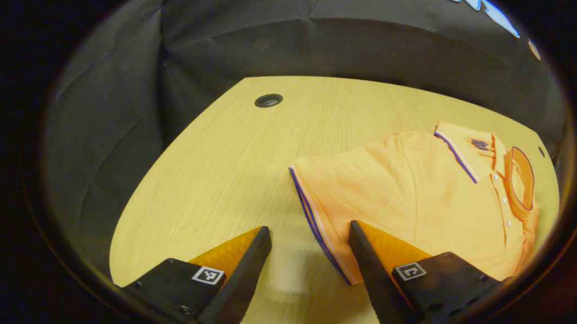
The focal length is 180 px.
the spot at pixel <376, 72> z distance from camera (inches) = 13.7
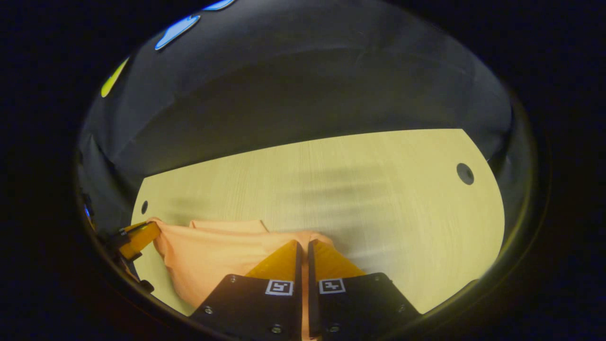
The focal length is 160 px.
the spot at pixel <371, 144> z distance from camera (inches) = 12.3
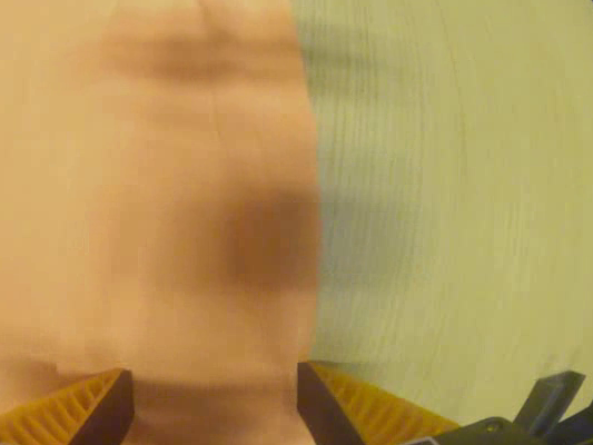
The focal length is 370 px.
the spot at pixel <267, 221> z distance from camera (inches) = 4.8
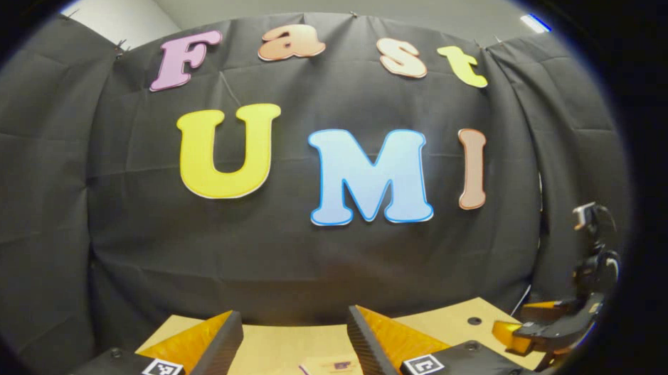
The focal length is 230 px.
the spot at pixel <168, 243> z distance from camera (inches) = 23.7
